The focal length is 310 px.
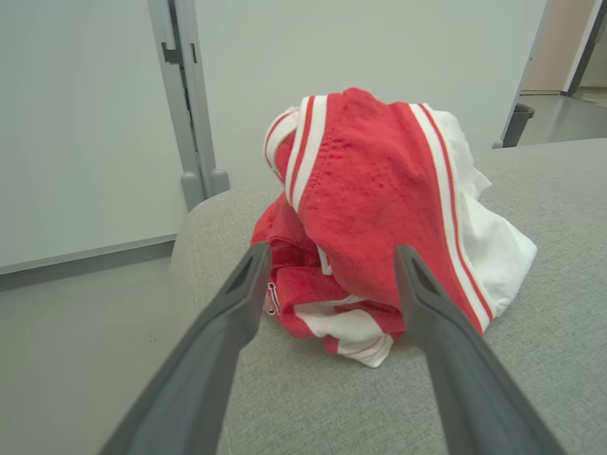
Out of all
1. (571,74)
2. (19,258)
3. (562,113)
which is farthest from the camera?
(571,74)

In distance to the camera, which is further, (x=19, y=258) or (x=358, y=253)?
(x=19, y=258)

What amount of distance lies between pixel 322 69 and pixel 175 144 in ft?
1.228

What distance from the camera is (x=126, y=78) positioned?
599mm

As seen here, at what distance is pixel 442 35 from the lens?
0.771m

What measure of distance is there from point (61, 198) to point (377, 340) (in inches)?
29.14

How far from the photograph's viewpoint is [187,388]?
0.062 m

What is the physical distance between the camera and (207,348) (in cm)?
7.1

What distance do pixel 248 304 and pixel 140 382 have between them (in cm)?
59.5

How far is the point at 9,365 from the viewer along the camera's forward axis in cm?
57.6

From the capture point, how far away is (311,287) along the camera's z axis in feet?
0.647

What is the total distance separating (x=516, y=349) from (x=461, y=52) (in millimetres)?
878

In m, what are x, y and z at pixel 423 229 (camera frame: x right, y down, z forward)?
(0.066, 0.001, 0.166)

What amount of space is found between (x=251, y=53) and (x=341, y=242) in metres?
0.630

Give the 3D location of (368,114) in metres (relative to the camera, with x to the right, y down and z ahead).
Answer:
(0.036, -0.061, 0.166)

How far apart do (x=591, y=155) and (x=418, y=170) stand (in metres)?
0.571

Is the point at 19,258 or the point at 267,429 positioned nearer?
the point at 267,429

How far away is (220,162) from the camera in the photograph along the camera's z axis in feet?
2.444

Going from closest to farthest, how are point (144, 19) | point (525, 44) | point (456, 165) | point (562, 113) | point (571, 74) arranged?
point (456, 165)
point (144, 19)
point (525, 44)
point (562, 113)
point (571, 74)

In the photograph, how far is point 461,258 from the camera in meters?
0.177

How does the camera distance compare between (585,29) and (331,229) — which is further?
(585,29)

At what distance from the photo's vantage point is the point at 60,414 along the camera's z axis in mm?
507

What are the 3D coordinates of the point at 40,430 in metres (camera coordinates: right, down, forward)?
(-0.415, 0.321, 0.486)
